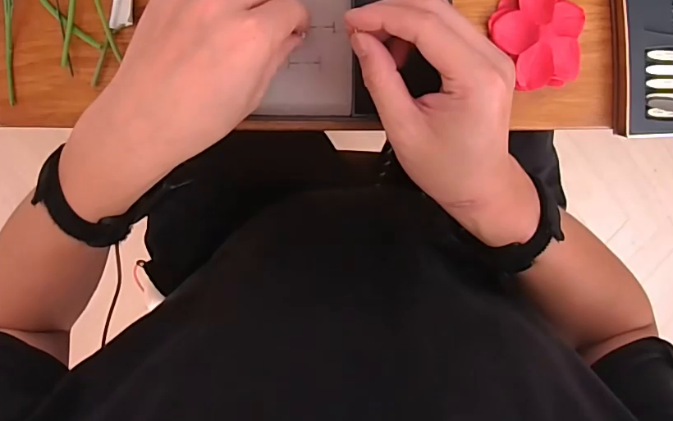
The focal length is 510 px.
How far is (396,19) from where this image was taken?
257 millimetres

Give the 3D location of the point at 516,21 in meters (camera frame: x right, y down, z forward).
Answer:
(0.141, -0.134, 0.346)

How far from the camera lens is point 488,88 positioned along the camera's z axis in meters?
0.250

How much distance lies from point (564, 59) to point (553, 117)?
46 millimetres

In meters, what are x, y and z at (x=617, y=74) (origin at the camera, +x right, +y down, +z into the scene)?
(0.233, -0.096, 0.357)

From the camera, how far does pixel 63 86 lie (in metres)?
0.375

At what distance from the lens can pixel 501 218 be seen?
1.052ft

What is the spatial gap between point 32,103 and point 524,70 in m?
0.415

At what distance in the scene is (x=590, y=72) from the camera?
0.363 meters

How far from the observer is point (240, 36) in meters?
0.245

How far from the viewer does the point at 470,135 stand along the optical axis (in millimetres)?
268

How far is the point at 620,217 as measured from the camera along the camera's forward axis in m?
1.088

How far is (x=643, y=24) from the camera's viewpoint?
0.333 meters

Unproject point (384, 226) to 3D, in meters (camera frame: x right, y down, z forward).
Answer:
(0.039, 0.014, 0.409)
